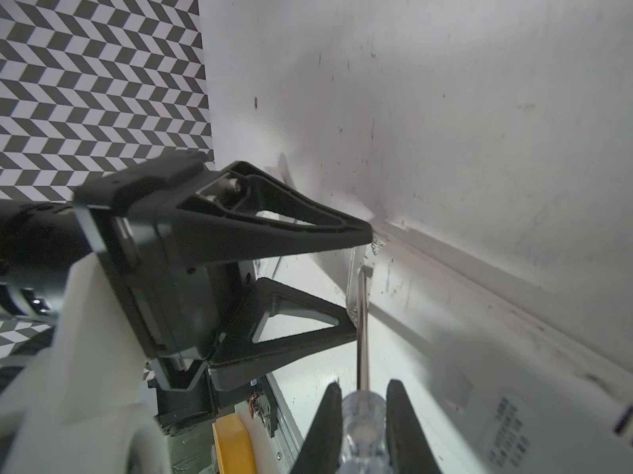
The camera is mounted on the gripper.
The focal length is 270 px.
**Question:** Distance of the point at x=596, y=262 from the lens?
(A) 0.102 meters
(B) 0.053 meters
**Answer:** B

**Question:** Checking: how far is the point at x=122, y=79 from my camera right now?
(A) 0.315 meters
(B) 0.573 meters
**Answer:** B

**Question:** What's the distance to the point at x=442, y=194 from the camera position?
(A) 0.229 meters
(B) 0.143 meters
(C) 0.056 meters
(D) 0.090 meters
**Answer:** D

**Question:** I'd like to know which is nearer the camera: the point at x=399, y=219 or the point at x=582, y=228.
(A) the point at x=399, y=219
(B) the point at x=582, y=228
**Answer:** B

